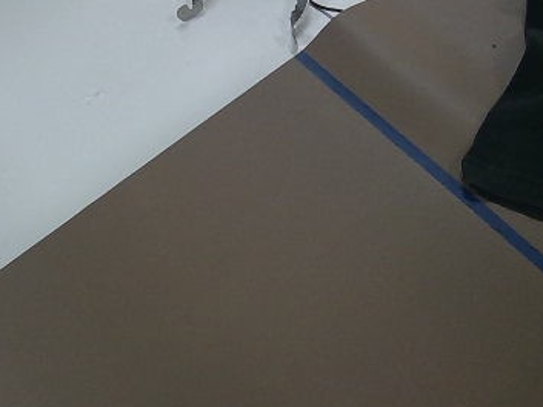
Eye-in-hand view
Estimate the camera's range to pixel (486, 309). I need it in inches.
19.9
What's the spatial distance between pixel (346, 277) and pixel (416, 2), in inches?
10.8
Next, the distance between pixel (486, 309) and pixel (403, 106). I need it in inches.
7.2
Is the gap between the camera and pixel (416, 2) smaller than 20 inches?
No
